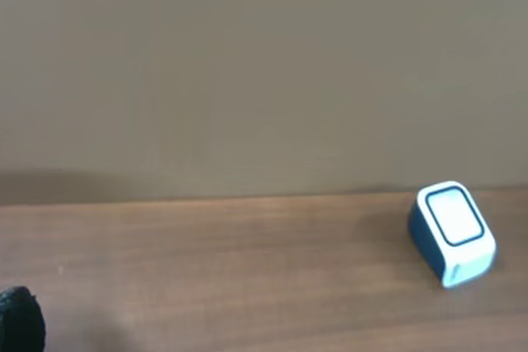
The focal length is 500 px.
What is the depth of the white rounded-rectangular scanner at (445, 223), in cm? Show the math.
Real size ~ 14.0 cm
Endpoints: (425, 187), (475, 276)
Size in pixels = sqrt((475 - 425)**2 + (276 - 187)**2) = 102 px
Distance = focal length * real size / size in pixels = 500 * 14.0 / 102 = 68.6 cm
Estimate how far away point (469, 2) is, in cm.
59.7
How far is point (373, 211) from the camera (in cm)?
77.5
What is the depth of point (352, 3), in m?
0.573
